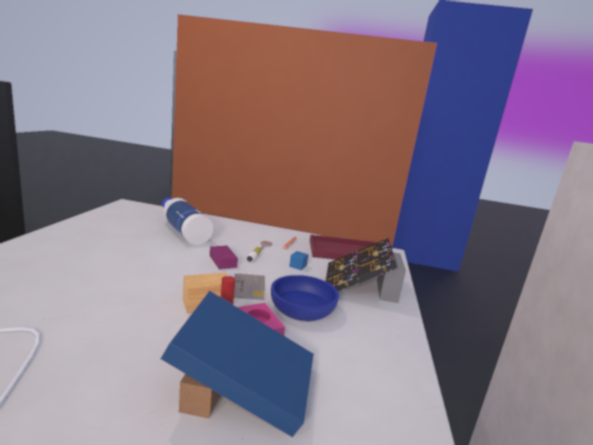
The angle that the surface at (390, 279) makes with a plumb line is 0°.
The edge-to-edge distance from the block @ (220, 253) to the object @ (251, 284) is 2.2 cm.
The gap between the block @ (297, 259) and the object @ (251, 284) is 6.8 cm.
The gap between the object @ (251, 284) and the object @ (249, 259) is 5.2 cm.
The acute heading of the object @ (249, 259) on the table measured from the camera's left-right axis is 76°.
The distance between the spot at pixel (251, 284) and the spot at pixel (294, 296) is 8.1 cm.
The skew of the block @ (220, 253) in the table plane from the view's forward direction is 30°.
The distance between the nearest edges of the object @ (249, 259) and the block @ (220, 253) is 2.6 cm.
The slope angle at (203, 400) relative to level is 90°.
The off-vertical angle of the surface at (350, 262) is 56°.
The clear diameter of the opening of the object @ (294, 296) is 9.6 cm.
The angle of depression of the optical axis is 18°.
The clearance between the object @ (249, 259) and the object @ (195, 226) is 9.7 cm.
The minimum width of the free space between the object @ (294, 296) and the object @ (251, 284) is 1.5 cm.
